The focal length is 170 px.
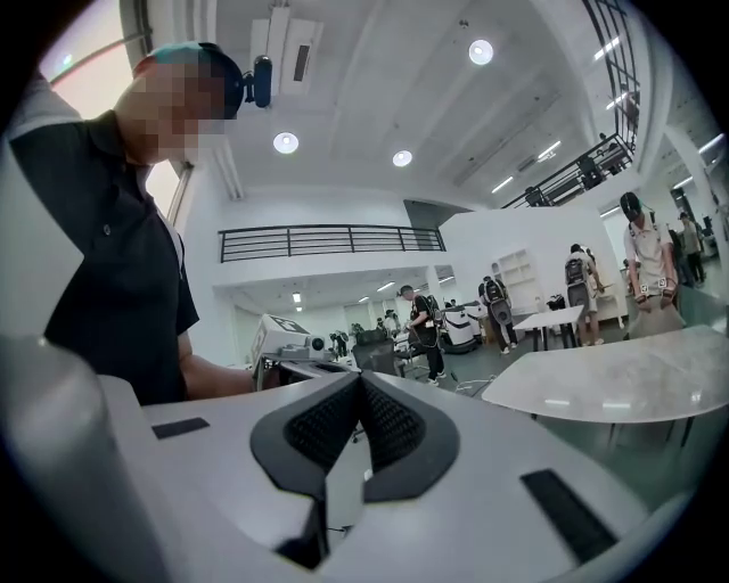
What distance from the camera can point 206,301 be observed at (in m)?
2.69

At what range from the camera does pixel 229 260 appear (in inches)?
130.04

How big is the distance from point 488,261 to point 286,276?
490.7cm

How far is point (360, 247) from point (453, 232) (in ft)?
9.61

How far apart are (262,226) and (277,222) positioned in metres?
0.37

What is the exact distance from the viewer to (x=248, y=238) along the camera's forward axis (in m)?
3.54

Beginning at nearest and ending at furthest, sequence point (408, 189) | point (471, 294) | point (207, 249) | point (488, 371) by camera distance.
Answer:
point (488, 371)
point (207, 249)
point (471, 294)
point (408, 189)

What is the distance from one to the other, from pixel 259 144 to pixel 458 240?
19.631 feet

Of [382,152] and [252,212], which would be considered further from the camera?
[382,152]

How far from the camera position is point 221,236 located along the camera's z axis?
3.30m

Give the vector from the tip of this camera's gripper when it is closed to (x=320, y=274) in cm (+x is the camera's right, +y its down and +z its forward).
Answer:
(-97.4, -36.9, 367.4)

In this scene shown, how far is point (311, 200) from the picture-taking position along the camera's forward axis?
4337 mm

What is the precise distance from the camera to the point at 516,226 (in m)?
3.05

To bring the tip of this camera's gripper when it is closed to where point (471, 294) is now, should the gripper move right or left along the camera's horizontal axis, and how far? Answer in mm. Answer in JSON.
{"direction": "right", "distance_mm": 3073}

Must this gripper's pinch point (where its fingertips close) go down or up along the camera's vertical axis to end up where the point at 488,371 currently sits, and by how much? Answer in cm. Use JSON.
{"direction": "down", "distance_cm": 125.4}

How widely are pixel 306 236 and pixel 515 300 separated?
5218mm

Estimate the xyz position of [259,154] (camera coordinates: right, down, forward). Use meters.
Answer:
(-2.669, -3.423, 3.293)

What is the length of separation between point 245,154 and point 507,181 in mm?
9740

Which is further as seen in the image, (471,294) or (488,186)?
(488,186)

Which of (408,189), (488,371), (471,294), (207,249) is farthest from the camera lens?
(408,189)

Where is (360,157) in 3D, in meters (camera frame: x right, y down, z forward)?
(-0.122, -4.100, 4.607)

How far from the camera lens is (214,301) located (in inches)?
116.63

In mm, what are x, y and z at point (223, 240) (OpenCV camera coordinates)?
(-3237, -1113, 3244)

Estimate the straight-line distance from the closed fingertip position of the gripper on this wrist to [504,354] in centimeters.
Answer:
388.8

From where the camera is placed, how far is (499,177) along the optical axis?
18.266ft

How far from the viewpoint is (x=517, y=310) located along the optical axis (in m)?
3.18
